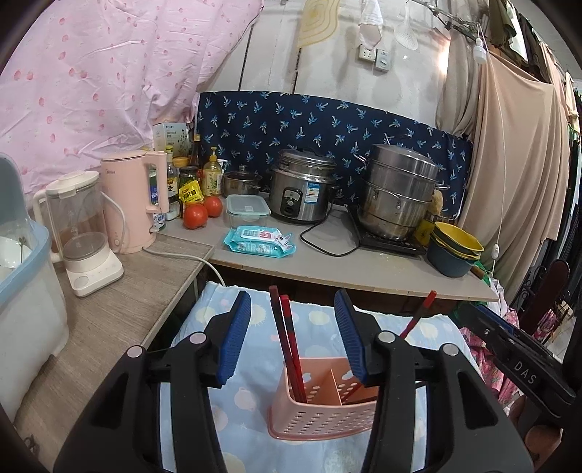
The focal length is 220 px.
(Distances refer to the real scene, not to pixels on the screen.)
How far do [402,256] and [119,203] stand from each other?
2.973ft

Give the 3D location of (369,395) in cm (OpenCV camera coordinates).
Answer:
(10.4, 21.5, 23.2)

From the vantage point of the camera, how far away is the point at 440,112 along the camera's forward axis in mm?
904

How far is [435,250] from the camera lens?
0.710 meters

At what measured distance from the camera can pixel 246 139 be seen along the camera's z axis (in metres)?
1.011

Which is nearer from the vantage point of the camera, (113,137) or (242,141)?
(113,137)

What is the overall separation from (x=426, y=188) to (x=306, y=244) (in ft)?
1.540

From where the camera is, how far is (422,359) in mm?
65

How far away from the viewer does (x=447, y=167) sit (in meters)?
0.890

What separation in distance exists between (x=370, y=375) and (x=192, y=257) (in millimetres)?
512

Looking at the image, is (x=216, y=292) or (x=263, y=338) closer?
(x=263, y=338)

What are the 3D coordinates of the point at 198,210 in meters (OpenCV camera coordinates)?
(-0.303, -0.083, 0.684)

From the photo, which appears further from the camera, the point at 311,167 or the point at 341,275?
the point at 311,167

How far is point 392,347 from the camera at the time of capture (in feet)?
0.221

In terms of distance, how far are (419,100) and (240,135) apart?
987mm

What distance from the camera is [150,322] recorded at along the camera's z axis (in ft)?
1.019

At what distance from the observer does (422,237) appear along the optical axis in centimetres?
86.8

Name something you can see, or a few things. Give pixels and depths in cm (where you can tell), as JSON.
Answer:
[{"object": "pink utensil caddy", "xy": [323, 404]}, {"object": "dotted blue cloth", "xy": [232, 396], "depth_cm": 26.9}]
